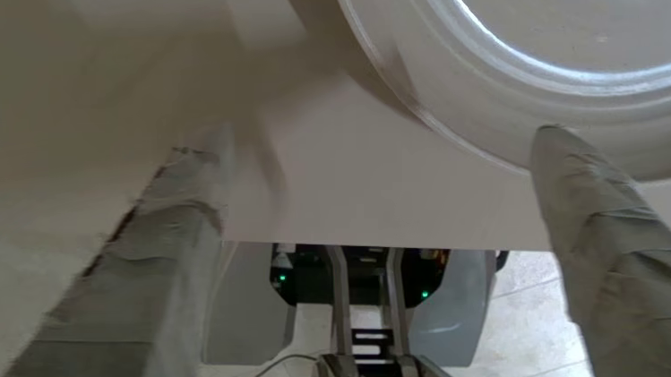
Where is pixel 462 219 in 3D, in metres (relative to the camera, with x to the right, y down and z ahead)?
(0.047, 0.012, 0.216)

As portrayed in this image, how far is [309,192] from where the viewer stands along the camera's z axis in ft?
0.665

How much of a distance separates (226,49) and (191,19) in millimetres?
13

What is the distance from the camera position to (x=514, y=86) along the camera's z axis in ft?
0.624

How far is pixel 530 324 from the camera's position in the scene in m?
1.536

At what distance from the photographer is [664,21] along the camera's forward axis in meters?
0.187

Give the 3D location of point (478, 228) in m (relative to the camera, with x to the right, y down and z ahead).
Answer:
(0.054, 0.015, 0.220)

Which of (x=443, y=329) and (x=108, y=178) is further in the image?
(x=443, y=329)

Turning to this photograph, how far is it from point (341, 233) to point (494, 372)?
61.24 inches

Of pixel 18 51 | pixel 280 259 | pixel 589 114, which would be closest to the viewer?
pixel 18 51

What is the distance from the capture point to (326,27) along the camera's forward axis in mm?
174

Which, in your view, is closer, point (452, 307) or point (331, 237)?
point (331, 237)

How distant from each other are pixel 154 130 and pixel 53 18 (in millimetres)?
43

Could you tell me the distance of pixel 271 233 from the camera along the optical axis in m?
0.209

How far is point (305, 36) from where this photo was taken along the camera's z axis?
0.574 ft

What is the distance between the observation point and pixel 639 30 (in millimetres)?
187

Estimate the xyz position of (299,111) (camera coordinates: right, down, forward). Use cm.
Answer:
(-1.1, -2.5, 18.7)

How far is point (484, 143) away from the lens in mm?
185

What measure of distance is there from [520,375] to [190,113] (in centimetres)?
165.1

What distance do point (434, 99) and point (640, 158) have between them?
0.076 metres

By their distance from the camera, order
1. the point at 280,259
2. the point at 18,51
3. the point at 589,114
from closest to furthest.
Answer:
the point at 18,51
the point at 589,114
the point at 280,259

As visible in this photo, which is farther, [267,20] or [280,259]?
[280,259]
